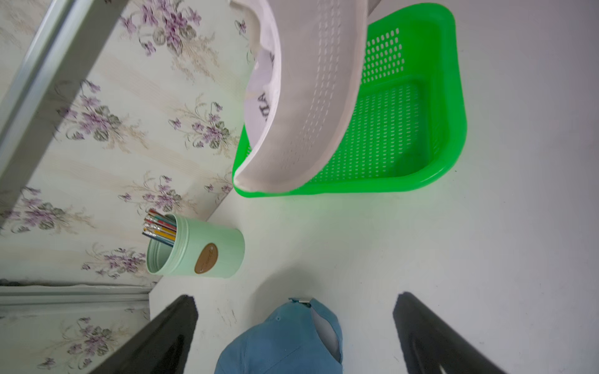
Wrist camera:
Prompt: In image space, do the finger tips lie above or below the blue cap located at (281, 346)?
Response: In the photo, the finger tips are above the blue cap located at (281, 346).

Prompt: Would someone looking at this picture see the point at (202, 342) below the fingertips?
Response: Yes.

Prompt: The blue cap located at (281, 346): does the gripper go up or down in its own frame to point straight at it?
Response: You'd move down.

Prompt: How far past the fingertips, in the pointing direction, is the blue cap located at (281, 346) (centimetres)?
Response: Around 8.2 cm forward.

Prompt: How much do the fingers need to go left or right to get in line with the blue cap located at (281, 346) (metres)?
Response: That's 0.017 m left.

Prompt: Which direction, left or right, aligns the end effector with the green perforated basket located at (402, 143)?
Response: Right, that's it.

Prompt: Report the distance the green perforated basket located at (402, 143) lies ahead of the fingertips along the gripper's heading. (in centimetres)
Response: It's 27.3 cm.

